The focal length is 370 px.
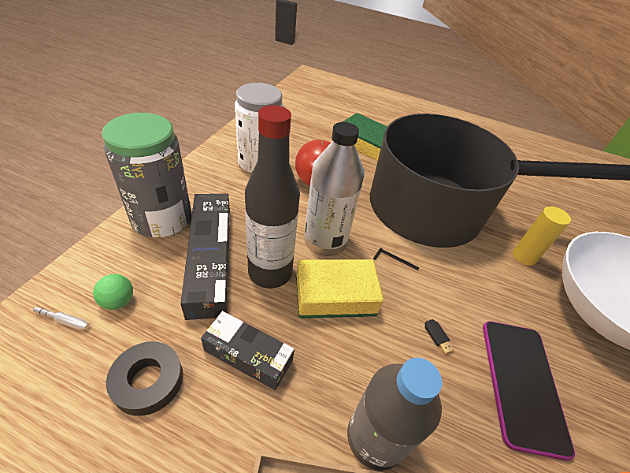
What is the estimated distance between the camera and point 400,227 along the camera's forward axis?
566mm

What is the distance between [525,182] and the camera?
71.3 cm

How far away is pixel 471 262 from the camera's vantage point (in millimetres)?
553

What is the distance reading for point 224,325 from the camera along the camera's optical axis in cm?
40.6

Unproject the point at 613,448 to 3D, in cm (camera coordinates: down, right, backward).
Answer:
(22.4, 31.4, -39.0)

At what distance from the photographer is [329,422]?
0.378 meters

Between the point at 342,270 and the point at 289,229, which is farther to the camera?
the point at 342,270

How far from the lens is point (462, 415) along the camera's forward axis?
15.65 inches

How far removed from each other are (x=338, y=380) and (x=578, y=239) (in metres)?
0.393

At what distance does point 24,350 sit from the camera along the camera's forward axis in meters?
0.396

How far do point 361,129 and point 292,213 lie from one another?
0.384 meters

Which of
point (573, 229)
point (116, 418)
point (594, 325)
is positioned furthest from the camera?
point (573, 229)

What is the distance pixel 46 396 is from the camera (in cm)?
36.8

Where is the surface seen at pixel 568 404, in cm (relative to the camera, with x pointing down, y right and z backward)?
(19.0, 28.6, -41.8)

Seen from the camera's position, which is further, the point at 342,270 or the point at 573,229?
the point at 573,229

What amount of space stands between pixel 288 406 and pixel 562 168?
492mm

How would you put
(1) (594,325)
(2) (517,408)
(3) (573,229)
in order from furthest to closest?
(3) (573,229)
(1) (594,325)
(2) (517,408)

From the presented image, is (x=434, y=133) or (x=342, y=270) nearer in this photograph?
(x=342, y=270)

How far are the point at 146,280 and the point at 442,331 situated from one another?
1.240 feet

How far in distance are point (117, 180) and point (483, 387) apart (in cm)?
49.7

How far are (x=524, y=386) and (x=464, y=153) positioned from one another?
1.267 ft

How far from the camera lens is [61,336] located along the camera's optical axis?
1.348 feet

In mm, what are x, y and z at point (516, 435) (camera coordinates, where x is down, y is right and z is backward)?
(205, 207, -381)
